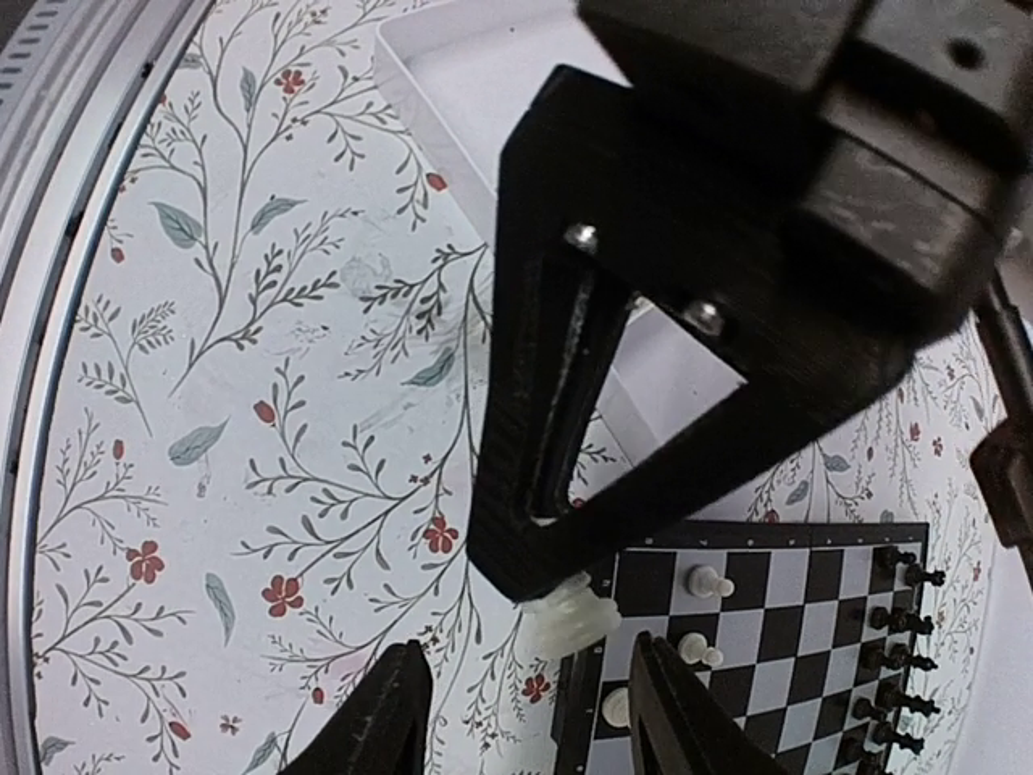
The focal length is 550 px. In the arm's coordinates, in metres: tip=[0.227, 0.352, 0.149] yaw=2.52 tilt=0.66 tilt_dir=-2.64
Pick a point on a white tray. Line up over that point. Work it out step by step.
White tray: at (460, 65)
Going straight down, the gripper lands at: (419, 553)
Error right in the picture ≈ 0.016 m
Error up in the picture ≈ 0.246 m
Picture right, in the arm's axes = (cos(yaw), sin(yaw)) = (cos(2.52), sin(2.52)) = (-0.813, 0.582)
Picture up, in the arm's axes = (-sin(yaw), cos(yaw)) = (-0.582, -0.813)
Move = error right × picture right + error up × picture up = 0.016 × (-0.813, 0.582) + 0.246 × (-0.582, -0.813) = (-0.156, -0.191) m
Target = tip + move = (0.227, 0.352) + (-0.156, -0.191) = (0.071, 0.161) m
Distance to move = √((-0.156)² + (-0.191)²) = 0.247 m
Lined up to begin with (within 0.02 m)? 0.247 ≥ 0.02, so no
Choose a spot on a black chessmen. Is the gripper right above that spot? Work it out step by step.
Black chessmen: at (883, 735)
Going straight down, the gripper lands at: (419, 553)
Error right in the picture ≈ 0.300 m
Error up in the picture ≈ -0.170 m
Picture right, in the arm's axes = (cos(yaw), sin(yaw)) = (cos(2.52), sin(2.52)) = (-0.813, 0.582)
Picture up, in the arm's axes = (-sin(yaw), cos(yaw)) = (-0.582, -0.813)
Move = error right × picture right + error up × picture up = 0.300 × (-0.813, 0.582) + (-0.170) × (-0.582, -0.813) = (-0.145, 0.313) m
Target = tip + move = (0.227, 0.352) + (-0.145, 0.313) = (0.082, 0.665) m
Distance to move = √((-0.145)² + 0.313²) = 0.345 m
Lined up (within 0.02 m)? 0.345 ≥ 0.02, so no
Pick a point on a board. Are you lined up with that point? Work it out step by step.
Board: at (794, 628)
Going straight down, the gripper lands at: (419, 553)
Error right in the picture ≈ 0.200 m
Error up in the picture ≈ -0.063 m
Picture right, in the arm's axes = (cos(yaw), sin(yaw)) = (cos(2.52), sin(2.52)) = (-0.813, 0.582)
Picture up, in the arm's axes = (-sin(yaw), cos(yaw)) = (-0.582, -0.813)
Move = error right × picture right + error up × picture up = 0.200 × (-0.813, 0.582) + (-0.063) × (-0.582, -0.813) = (-0.126, 0.168) m
Target = tip + move = (0.227, 0.352) + (-0.126, 0.168) = (0.101, 0.520) m
Distance to move = √((-0.126)² + 0.168²) = 0.210 m
Lined up (within 0.02 m)? 0.210 ≥ 0.02, so no
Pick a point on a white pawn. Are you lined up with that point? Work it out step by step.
White pawn: at (704, 585)
Going straight down, the gripper lands at: (419, 553)
Error right in the picture ≈ 0.128 m
Error up in the picture ≈ -0.023 m
Picture right, in the arm's axes = (cos(yaw), sin(yaw)) = (cos(2.52), sin(2.52)) = (-0.813, 0.582)
Picture up, in the arm's axes = (-sin(yaw), cos(yaw)) = (-0.582, -0.813)
Move = error right × picture right + error up × picture up = 0.128 × (-0.813, 0.582) + (-0.023) × (-0.582, -0.813) = (-0.091, 0.093) m
Target = tip + move = (0.227, 0.352) + (-0.091, 0.093) = (0.136, 0.445) m
Distance to move = √((-0.091)² + 0.093²) = 0.130 m
Lined up (within 0.02 m)? 0.130 ≥ 0.02, so no
